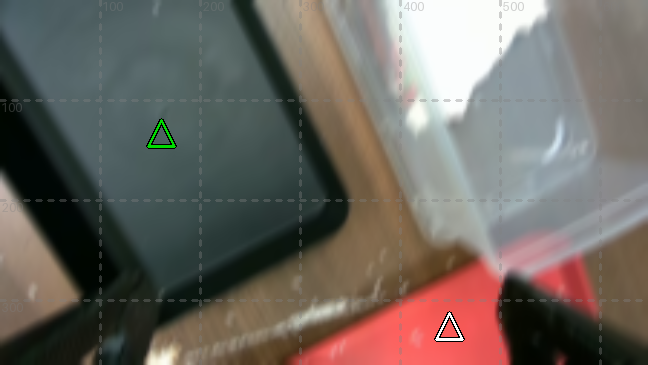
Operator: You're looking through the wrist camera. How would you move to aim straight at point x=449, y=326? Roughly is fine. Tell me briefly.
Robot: Translate 11 cm to the right and 20 cm down.
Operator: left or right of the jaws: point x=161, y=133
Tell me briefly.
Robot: From what I can see, left.
